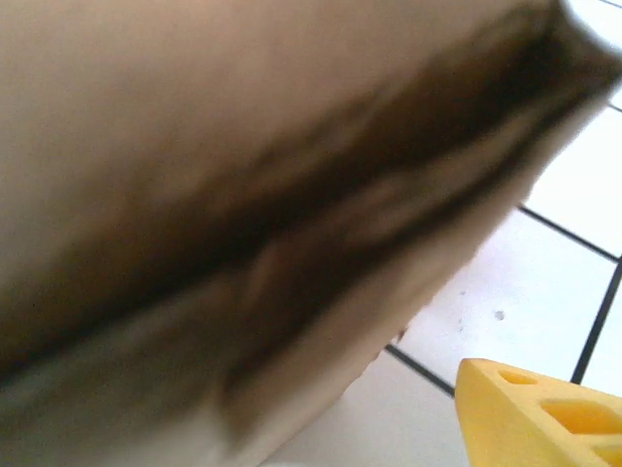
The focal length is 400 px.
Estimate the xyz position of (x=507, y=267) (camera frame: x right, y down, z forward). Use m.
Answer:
(0.093, 0.016, 0.187)

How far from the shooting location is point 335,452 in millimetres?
149

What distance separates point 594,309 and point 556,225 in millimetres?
43

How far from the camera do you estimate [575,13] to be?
0.276m

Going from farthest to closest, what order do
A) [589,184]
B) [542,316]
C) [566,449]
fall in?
[589,184] → [542,316] → [566,449]

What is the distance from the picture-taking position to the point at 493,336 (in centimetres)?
17.2

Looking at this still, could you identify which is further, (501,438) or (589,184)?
(589,184)

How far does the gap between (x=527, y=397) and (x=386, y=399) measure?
0.096 meters

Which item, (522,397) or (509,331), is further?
(509,331)

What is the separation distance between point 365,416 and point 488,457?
0.274 feet

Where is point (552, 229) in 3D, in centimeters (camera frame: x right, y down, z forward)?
(11.9, -0.2, 19.6)

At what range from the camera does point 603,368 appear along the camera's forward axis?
0.545ft

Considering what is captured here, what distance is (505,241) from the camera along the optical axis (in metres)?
0.193

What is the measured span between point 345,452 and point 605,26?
31.5 centimetres

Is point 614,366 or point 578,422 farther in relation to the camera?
point 614,366

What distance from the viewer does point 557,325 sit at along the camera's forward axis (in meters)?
0.174

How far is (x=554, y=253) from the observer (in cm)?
19.1

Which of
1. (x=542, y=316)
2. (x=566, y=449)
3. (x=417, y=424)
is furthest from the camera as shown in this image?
(x=542, y=316)

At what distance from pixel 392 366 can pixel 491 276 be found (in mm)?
65

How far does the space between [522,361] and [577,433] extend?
0.106 metres

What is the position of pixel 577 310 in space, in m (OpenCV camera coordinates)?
(0.120, 0.035, 0.178)

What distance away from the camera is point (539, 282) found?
0.602 feet

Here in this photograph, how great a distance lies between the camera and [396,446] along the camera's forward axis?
0.151 meters
